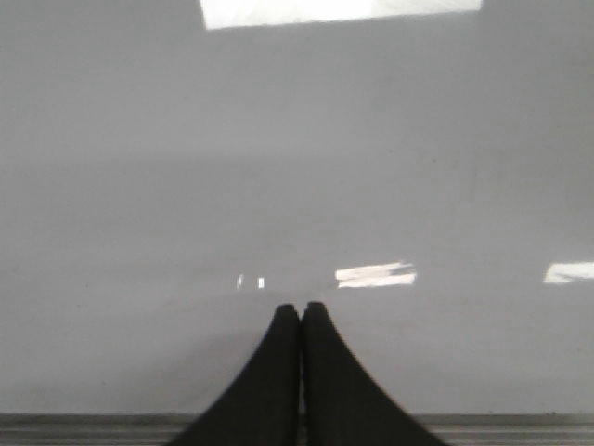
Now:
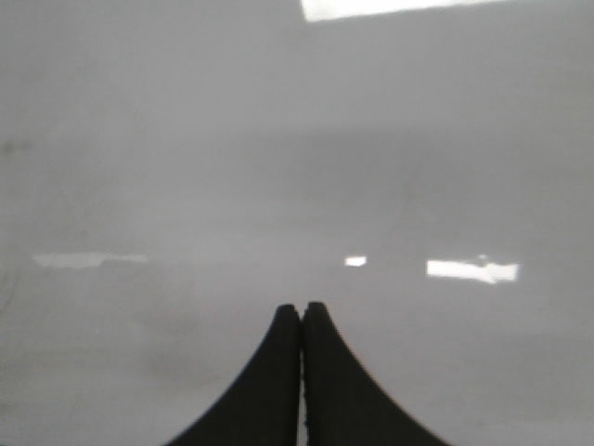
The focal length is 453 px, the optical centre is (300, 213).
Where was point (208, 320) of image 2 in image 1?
[24, 194]
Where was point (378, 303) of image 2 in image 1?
[233, 160]
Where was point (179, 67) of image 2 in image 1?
out of view
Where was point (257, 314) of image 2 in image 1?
[88, 183]
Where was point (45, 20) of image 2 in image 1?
out of view
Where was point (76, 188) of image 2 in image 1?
out of view
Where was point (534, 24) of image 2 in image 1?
out of view
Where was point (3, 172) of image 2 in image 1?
out of view
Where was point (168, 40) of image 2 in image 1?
out of view
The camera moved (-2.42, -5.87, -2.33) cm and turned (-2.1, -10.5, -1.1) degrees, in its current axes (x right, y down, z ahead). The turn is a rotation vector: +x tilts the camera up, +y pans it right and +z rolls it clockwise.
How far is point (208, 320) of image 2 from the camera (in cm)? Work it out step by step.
Same point in image 1: (24, 194)
Lens distortion: small
Without the rotation = (24, 194) rotated by (2.1, 10.5, 1.1) degrees = (127, 176)
Parallax in y = 176 - 320 = -144 px
Pixels from centre = 176 - 213 = -37 px
Depth = (focal length * move down - pixels from centre * move ahead) / parallax = (453 * (-5.87) - (-37) * (-2.33)) / (-144) = (-2659.11 - 86.21) / (-144) = -2745.32 / (-144) = 19.1 cm
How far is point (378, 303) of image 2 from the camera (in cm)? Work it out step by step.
Same point in image 1: (233, 160)
Lens distortion: small
Without the rotation = (233, 160) rotated by (2.1, 10.5, 1.1) degrees = (318, 143)
Parallax in y = 143 - 303 = -160 px
Pixels from centre = 143 - 213 = -70 px
Depth = (focal length * move down - pixels from centre * move ahead) / parallax = (453 * (-5.87) - (-70) * (-2.33)) / (-160) = (-2659.11 - 163.1) / (-160) = -2822.21 / (-160) = 17.6 cm
